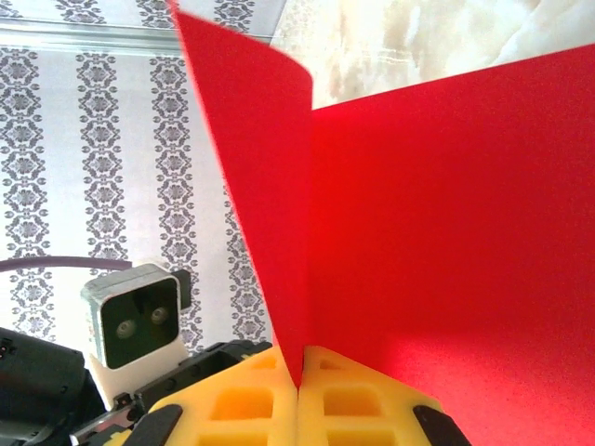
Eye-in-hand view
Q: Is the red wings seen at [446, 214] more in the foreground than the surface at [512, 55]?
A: Yes.
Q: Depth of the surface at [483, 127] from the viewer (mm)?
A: The depth is 110 millimetres.
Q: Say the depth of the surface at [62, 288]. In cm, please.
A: I'd estimate 69.1 centimetres.
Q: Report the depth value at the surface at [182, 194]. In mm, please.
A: The camera is 753 millimetres from the surface at [182, 194].
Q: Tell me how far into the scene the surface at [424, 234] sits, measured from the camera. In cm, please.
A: It's about 11.4 centimetres away.
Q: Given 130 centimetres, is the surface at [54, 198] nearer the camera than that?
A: Yes.
